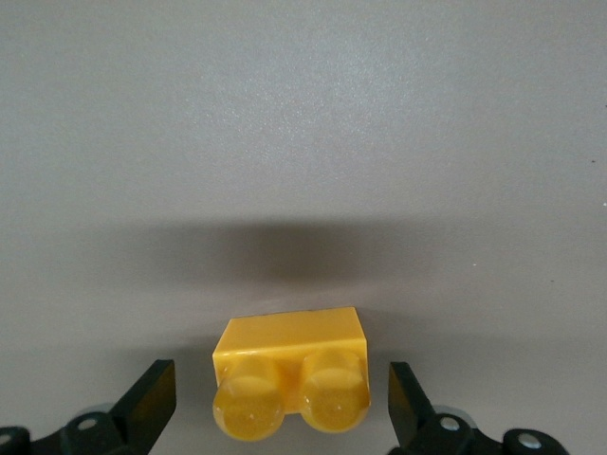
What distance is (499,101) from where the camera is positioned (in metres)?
0.162

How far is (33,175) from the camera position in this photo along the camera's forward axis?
16.3 cm

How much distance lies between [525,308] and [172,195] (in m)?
0.176

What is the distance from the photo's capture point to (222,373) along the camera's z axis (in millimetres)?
150

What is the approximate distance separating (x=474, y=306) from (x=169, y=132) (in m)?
0.164

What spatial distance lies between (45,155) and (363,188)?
14.3 centimetres

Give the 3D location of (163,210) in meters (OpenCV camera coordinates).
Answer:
(-0.065, -0.009, 0.167)

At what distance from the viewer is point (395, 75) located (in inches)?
6.28

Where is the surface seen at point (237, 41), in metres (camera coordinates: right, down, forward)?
(-0.029, -0.081, 0.156)

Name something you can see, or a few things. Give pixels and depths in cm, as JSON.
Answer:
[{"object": "block", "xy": [289, 374], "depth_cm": 15.0}]

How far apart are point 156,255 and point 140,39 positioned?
9.4cm

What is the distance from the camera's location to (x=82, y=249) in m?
0.169

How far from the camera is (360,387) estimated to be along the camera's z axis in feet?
0.455

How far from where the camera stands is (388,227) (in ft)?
0.557

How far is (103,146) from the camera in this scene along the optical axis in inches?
6.37
